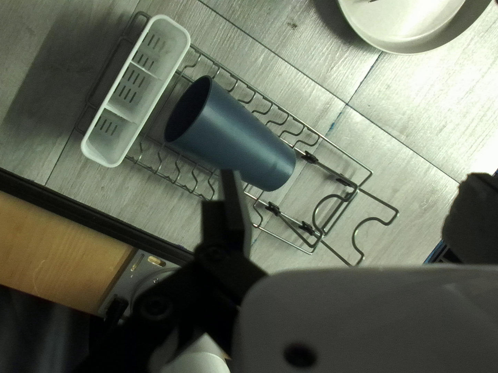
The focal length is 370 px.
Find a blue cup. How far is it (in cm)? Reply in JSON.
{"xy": [215, 130], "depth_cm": 38.7}
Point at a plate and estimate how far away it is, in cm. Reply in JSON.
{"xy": [404, 26], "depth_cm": 49.5}
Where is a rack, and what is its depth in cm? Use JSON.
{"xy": [190, 175], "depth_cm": 51.1}
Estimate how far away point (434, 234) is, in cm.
63.0
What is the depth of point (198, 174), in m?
0.51
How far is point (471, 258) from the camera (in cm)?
13.6
